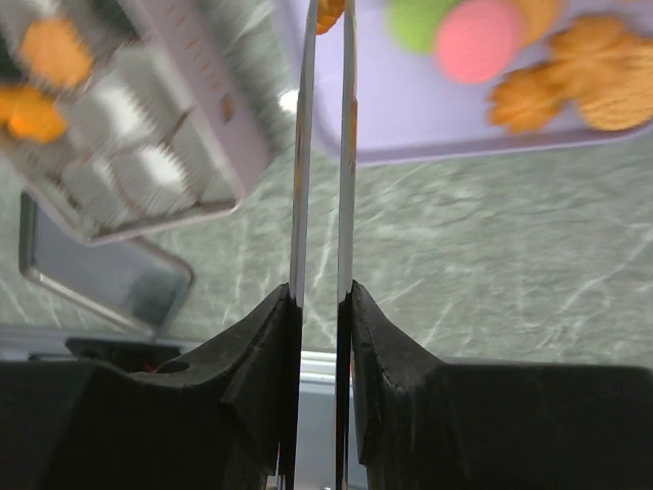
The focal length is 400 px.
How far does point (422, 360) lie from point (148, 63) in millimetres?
267

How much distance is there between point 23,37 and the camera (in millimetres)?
262

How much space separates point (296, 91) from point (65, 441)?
0.272 meters

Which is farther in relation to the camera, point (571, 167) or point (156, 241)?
point (156, 241)

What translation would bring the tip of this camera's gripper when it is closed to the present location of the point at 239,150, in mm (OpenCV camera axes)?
(-59, -81, 124)

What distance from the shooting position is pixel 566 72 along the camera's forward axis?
21.4cm

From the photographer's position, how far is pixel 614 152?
0.255 metres

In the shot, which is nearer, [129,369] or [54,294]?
[54,294]

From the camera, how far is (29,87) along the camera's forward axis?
0.286m

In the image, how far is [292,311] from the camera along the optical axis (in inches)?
5.13

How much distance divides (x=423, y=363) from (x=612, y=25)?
222mm

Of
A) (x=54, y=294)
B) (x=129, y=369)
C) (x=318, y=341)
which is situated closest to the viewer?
(x=318, y=341)

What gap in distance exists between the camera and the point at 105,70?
0.871 feet

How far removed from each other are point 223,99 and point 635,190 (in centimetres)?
28.3

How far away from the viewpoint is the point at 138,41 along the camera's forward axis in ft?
0.795

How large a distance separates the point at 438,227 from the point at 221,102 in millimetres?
187

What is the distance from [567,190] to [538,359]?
20.2 cm

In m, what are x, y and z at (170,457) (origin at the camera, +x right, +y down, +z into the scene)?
(-0.021, 0.028, 0.051)

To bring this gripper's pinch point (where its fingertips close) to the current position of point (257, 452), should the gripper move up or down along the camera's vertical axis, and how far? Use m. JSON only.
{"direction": "down", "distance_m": 0.027}

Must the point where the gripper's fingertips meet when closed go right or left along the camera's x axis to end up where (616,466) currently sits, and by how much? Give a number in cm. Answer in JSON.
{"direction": "right", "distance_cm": 2.6}

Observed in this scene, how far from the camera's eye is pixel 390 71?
251 mm

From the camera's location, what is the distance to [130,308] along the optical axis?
1.674 feet

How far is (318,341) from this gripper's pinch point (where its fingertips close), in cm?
33.0

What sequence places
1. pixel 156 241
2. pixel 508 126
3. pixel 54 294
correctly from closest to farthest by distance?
pixel 508 126
pixel 156 241
pixel 54 294

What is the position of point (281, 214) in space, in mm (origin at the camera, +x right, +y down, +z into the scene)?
(-46, -24, 351)

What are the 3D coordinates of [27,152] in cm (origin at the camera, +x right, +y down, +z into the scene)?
(-24.4, -7.2, 31.5)

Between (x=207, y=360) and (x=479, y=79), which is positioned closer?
(x=207, y=360)
